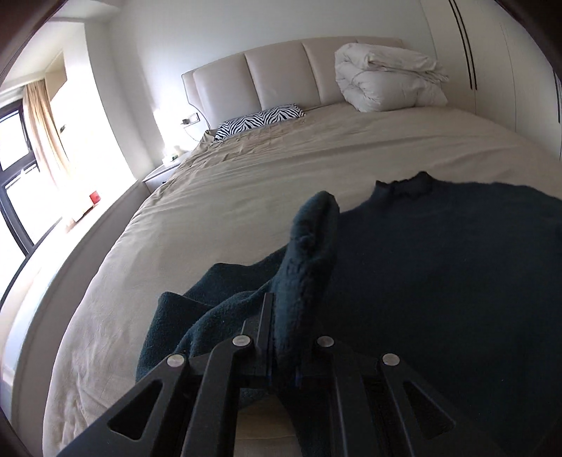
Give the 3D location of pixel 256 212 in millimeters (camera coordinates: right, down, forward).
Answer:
(-40, -49, 343)

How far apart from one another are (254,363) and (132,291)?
0.941 feet

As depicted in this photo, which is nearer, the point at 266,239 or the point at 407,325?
the point at 407,325

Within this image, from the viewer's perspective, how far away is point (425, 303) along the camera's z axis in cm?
15.0

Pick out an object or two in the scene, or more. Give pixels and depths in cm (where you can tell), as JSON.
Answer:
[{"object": "zebra-print pillow", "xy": [260, 121], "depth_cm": 119.7}, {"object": "padded headboard", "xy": [281, 77], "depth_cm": 125.2}, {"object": "folded white duvet", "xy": [382, 81], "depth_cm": 80.2}, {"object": "window", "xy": [13, 175]}, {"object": "beige sheet", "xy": [245, 196], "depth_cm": 40.3}, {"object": "dark teal knitted sweater", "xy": [438, 266], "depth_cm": 17.1}]

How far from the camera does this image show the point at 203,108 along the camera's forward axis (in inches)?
54.17

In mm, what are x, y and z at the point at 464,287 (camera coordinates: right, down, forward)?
(171, 41, 144)

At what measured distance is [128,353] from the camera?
17.5cm

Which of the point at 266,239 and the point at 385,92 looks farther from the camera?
the point at 385,92

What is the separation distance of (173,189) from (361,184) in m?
0.53

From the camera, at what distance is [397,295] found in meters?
0.17

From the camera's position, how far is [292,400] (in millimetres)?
122

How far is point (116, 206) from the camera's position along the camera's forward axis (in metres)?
1.18

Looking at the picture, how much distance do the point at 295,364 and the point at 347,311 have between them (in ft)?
0.37

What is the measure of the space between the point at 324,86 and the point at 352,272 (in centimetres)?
164.1

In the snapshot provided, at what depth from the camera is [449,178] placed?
0.966 ft

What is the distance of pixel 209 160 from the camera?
0.74 metres

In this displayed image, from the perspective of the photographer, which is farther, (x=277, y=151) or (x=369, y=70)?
(x=369, y=70)
